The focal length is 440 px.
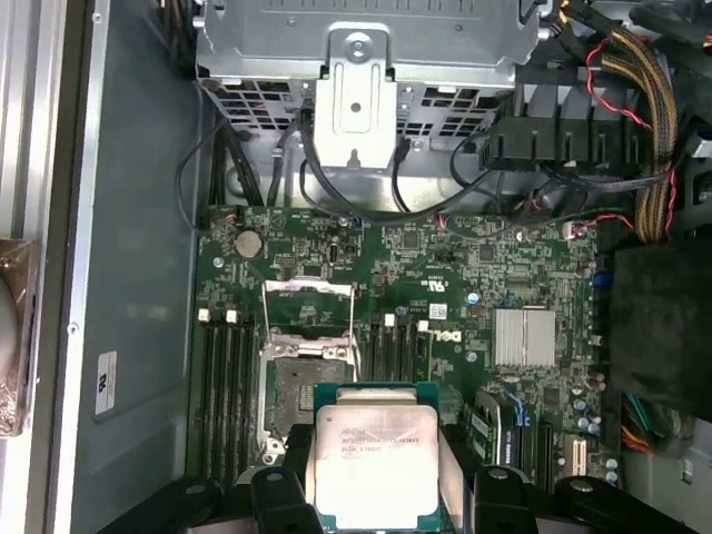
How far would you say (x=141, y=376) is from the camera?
0.26 meters

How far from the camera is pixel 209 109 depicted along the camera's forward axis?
344mm

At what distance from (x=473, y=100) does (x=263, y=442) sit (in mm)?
280

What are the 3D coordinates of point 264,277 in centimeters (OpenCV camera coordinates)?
(-6.8, 0.4, 33.6)

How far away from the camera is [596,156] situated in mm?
264

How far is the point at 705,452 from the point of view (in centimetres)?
25.6

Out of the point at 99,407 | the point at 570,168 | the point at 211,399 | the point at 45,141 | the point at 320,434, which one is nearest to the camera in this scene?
the point at 320,434

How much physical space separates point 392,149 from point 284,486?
0.654 feet

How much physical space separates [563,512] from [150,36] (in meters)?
0.29

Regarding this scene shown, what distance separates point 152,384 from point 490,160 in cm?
25.4

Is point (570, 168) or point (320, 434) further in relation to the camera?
point (570, 168)

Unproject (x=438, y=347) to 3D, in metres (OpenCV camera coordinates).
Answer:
(0.064, 0.057, 0.331)

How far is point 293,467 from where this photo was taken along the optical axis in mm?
122

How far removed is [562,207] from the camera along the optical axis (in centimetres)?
33.9

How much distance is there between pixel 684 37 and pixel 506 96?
0.09 meters

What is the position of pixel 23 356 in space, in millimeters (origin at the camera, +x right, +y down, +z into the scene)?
(-264, 68, 350)

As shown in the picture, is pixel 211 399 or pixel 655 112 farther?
pixel 211 399

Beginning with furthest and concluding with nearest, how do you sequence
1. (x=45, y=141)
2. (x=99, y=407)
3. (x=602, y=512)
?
(x=45, y=141) > (x=99, y=407) > (x=602, y=512)

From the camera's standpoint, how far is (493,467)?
0.376ft

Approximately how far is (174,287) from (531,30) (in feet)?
0.86

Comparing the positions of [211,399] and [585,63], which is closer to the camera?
[585,63]

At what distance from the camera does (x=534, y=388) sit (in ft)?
1.08

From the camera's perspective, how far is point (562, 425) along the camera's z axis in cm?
32.7
